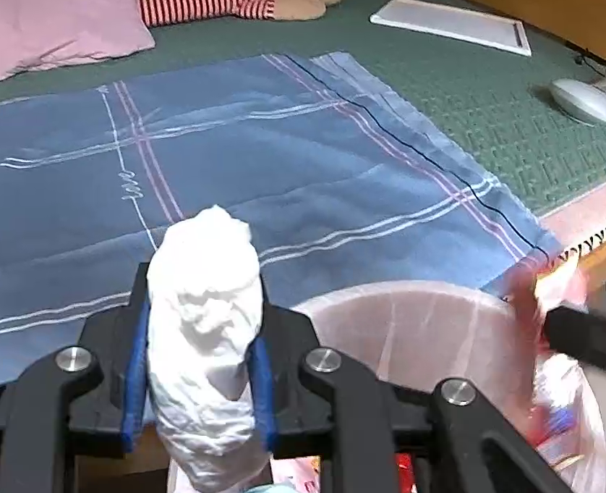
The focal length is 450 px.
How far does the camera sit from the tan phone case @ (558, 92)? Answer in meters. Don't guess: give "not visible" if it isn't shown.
not visible
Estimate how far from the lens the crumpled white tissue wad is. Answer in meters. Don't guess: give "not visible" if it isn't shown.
0.090m
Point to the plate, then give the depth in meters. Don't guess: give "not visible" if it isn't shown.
not visible
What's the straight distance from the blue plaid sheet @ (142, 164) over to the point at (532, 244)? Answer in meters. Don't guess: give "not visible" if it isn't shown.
0.527m
